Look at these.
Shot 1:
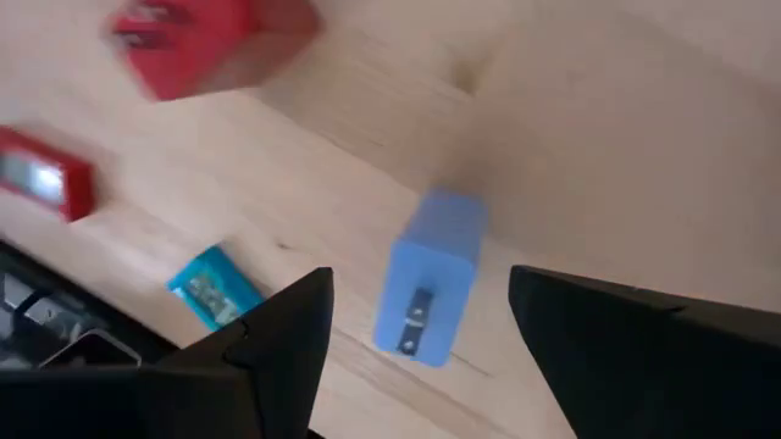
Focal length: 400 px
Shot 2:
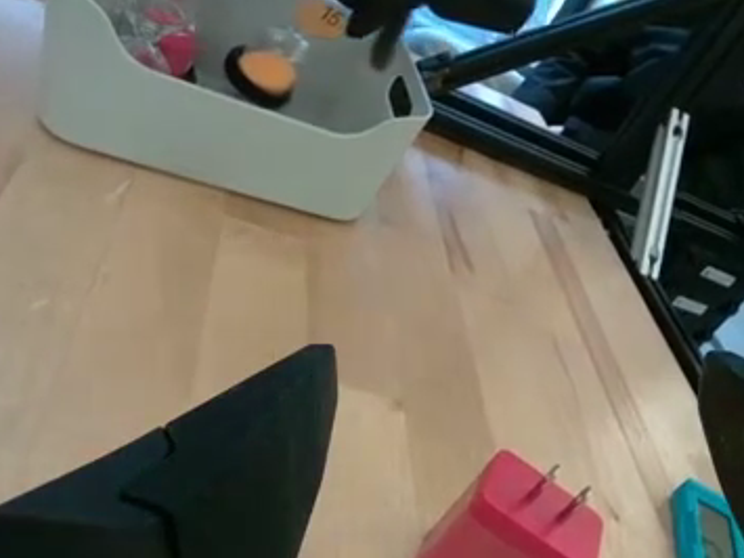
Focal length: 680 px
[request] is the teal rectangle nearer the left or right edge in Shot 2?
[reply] right
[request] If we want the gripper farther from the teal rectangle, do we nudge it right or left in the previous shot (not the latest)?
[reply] right
